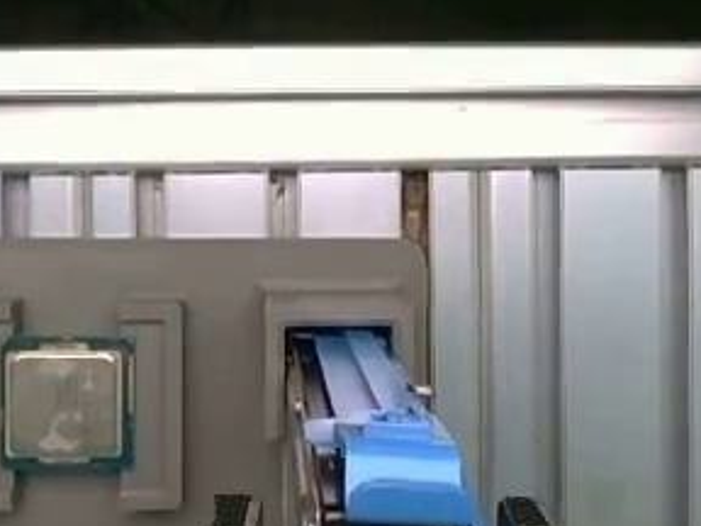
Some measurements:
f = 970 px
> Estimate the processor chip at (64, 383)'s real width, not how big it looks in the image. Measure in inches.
1.3 in
